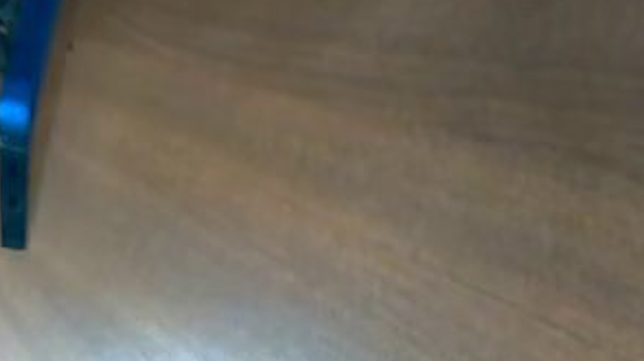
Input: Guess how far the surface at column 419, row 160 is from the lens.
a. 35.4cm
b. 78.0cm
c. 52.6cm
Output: a
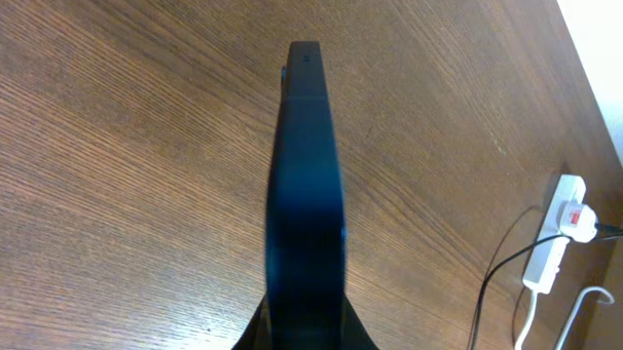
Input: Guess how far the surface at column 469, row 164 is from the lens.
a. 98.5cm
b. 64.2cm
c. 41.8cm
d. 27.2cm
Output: c
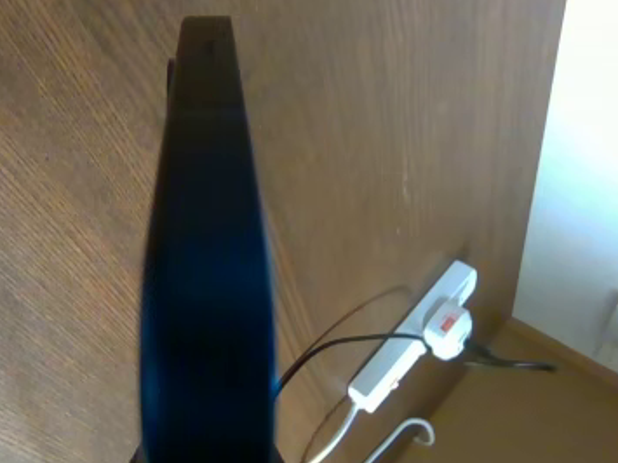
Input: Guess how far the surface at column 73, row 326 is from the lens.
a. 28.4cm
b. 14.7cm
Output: a
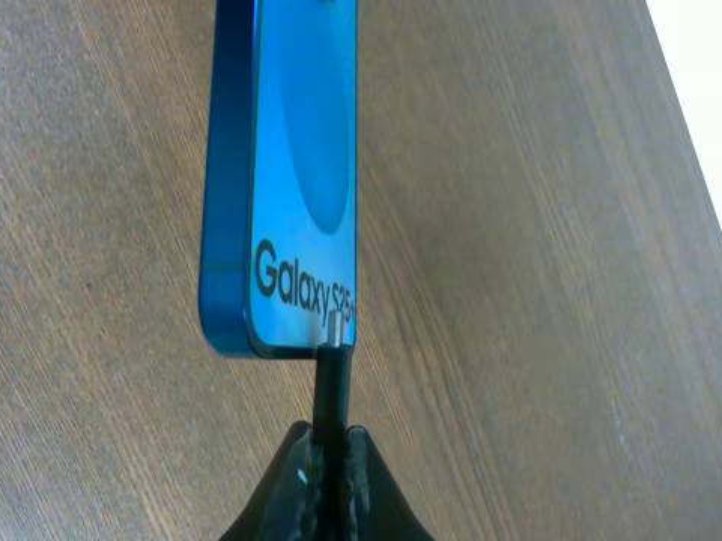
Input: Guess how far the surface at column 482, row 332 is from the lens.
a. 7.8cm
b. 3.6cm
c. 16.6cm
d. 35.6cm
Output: d
